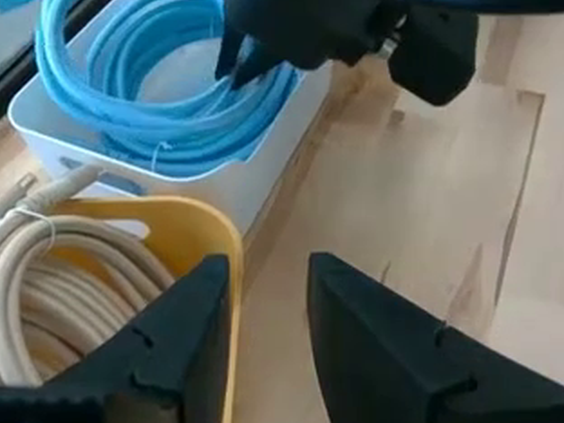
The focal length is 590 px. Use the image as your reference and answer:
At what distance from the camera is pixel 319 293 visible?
0.097m

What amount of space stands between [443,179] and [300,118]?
0.094m

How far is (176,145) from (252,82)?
0.057 meters

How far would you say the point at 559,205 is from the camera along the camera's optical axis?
348 mm

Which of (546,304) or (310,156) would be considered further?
(310,156)

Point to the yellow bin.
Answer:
(187,250)

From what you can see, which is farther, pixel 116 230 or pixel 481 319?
pixel 481 319

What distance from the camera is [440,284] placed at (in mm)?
322

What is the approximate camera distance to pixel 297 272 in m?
0.332

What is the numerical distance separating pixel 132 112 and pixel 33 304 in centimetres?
12.8

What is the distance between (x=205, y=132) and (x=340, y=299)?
0.251 m

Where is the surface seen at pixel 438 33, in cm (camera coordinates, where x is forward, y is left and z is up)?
(27.3, -7.0, 8.2)

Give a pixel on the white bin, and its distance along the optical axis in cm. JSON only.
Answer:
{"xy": [159, 185], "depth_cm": 27.4}

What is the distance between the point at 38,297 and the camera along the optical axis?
9.10 inches

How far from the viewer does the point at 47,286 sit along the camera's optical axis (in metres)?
0.234

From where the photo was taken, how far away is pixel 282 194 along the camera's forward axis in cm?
36.6

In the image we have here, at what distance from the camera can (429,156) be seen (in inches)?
14.84

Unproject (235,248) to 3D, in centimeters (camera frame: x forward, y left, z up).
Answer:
(25.1, 2.0, -1.6)

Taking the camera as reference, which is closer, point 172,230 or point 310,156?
point 172,230
